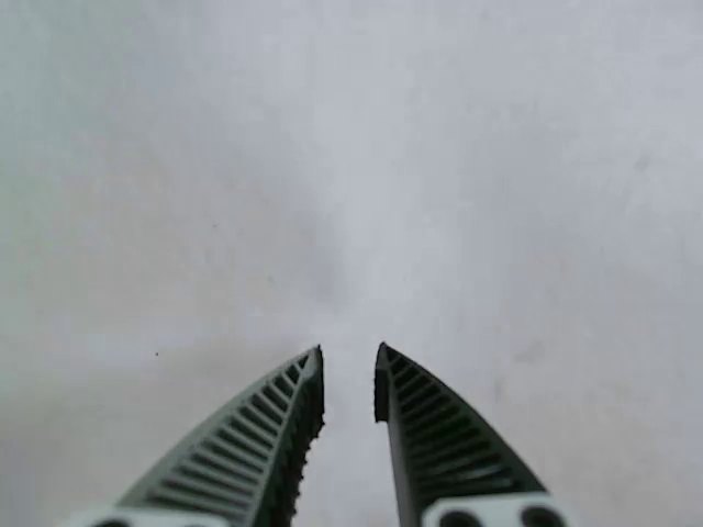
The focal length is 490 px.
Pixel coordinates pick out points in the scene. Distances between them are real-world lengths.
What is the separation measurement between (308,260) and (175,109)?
0.190 feet

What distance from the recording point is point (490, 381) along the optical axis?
0.150m

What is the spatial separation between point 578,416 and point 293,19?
0.480 feet

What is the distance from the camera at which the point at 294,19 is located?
0.145 meters

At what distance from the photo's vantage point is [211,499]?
0.272ft

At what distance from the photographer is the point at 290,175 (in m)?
0.145

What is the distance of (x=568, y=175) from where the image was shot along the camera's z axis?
0.149 meters

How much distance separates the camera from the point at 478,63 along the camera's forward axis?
147mm

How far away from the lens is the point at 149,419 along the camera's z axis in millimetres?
146

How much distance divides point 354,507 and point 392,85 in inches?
4.98

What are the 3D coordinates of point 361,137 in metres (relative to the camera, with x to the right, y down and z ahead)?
(0.003, -0.037, 0.146)

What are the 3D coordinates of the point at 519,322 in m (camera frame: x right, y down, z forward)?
(0.051, 0.018, 0.150)

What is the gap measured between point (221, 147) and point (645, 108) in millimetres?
127

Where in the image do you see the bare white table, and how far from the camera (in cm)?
[439, 165], 14.8 cm

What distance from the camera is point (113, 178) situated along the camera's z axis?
143mm
